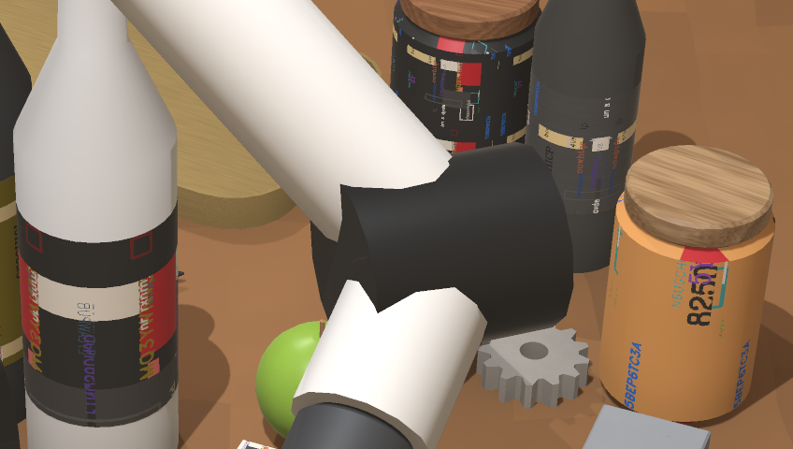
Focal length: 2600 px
What distance is the spot at (388, 27) from the camera at?
Options: 85 cm | 166 cm | 43 cm
Answer: 166 cm
How far does the jar at (686, 283) lie from the point of view of this shot?
Options: 129 cm | 452 cm | 242 cm
Answer: 129 cm
Find the real distance, not the image one, between the jar at (686, 283) and the gear at (534, 367).
Options: 6 cm | 11 cm
Answer: 11 cm
Depth of the gear at (534, 367) from the viewer?
Options: 136 cm | 273 cm
Answer: 136 cm
